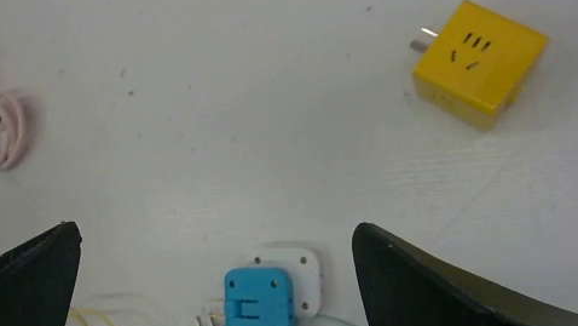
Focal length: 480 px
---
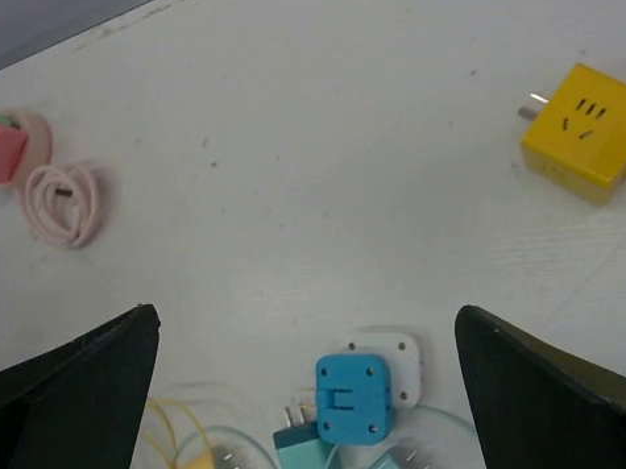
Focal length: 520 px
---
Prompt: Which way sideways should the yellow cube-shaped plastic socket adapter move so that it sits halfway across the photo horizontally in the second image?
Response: Left.

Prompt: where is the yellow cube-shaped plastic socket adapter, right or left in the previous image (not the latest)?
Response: Right.

